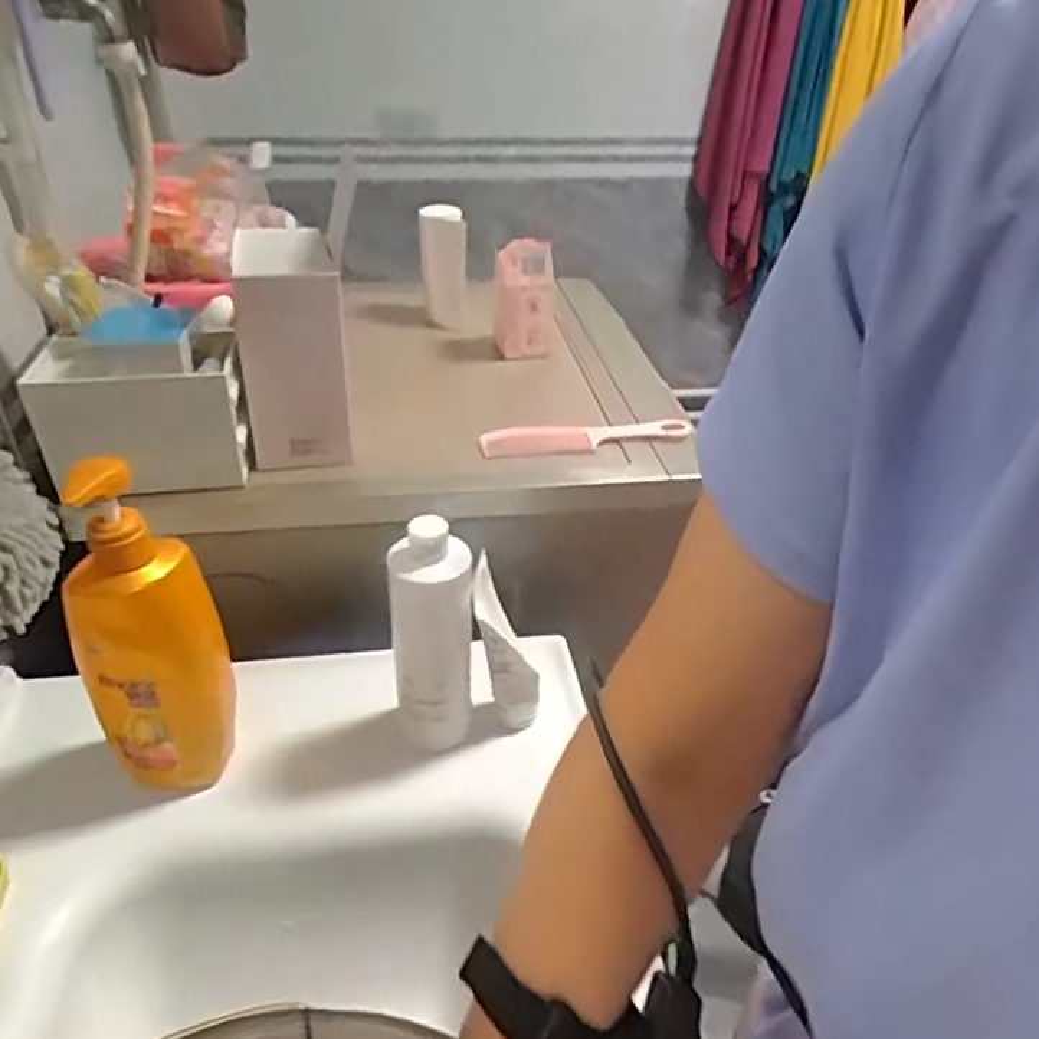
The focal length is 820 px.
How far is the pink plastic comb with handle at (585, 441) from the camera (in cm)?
81.8
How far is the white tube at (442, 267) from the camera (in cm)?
99.0
